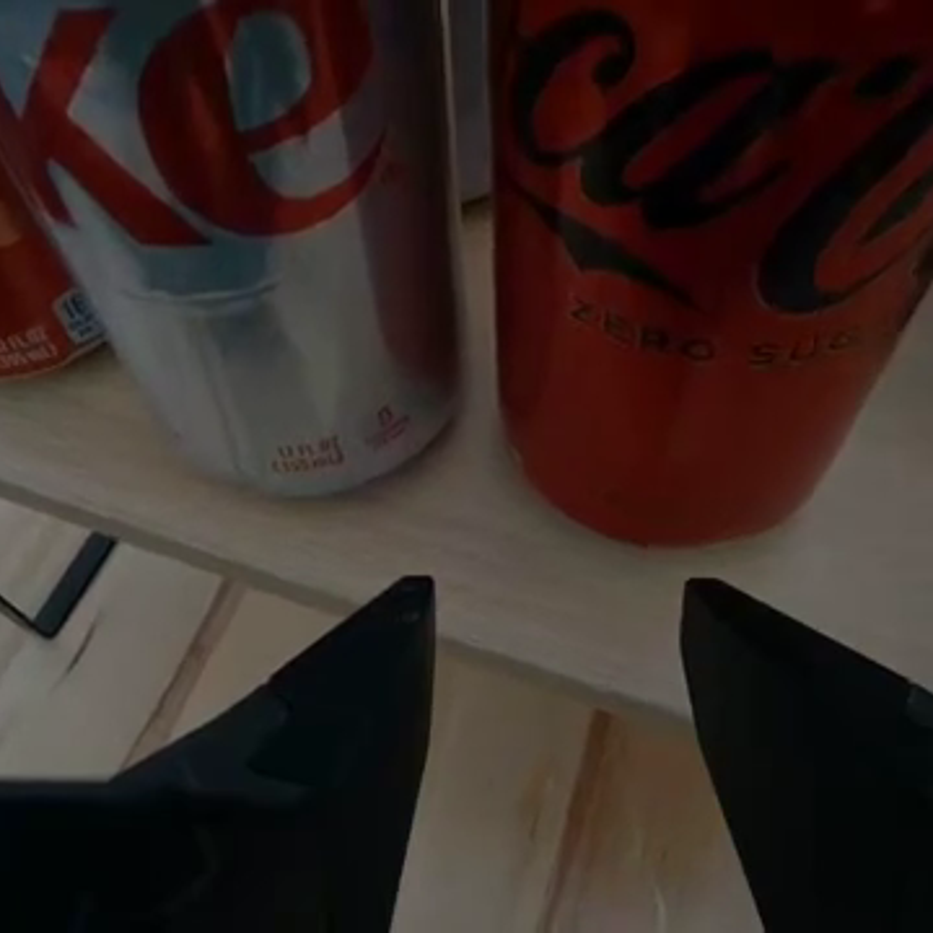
Operator: Splitting the image with a vertical line between the Coke Zero Sugar can seen at (755, 247) and the Diet Coke can seen at (255, 237), is the Diet Coke can seen at (255, 237) in the right or left part? Return JSON.
Robot: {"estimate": "left"}
Operator: If the Diet Coke can seen at (255, 237) is handed over to where the Coke Zero Sugar can seen at (755, 247) sits, which way does it travel in the image, left or right? Return JSON.
Robot: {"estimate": "right"}
